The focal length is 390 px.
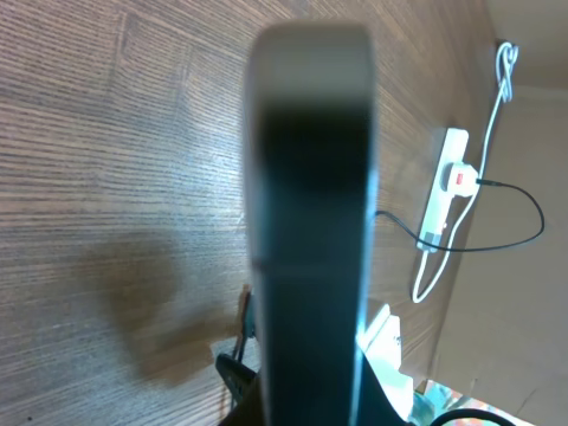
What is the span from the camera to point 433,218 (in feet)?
1.977

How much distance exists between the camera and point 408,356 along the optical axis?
2.501 feet

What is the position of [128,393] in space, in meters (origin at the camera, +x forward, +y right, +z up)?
(0.232, -0.091, -0.106)

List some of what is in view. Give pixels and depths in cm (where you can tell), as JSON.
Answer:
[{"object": "phone", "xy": [309, 213]}, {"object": "socket", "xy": [452, 178], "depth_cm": 57.4}]

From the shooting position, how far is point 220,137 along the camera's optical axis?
0.240 meters

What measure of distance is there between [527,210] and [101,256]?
3.086ft

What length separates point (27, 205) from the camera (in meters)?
0.169

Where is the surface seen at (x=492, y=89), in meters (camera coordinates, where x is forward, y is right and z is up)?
(0.780, 0.447, 0.265)

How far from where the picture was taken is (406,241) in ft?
1.849

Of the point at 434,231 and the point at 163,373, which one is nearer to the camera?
the point at 163,373

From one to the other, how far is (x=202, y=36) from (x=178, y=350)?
0.192 m

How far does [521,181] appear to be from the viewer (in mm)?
868

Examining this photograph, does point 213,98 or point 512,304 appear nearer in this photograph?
point 213,98

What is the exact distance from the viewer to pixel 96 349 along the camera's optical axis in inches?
8.25

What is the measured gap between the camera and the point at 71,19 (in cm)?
16.4

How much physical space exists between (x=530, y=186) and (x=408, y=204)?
0.522m

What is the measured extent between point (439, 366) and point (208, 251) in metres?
0.945

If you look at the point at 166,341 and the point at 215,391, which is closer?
the point at 166,341
